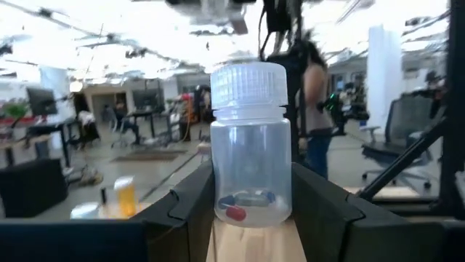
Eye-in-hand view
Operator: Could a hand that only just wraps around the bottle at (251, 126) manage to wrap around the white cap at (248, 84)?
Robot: yes
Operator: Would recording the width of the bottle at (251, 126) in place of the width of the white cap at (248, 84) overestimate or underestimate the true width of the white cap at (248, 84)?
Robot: overestimate
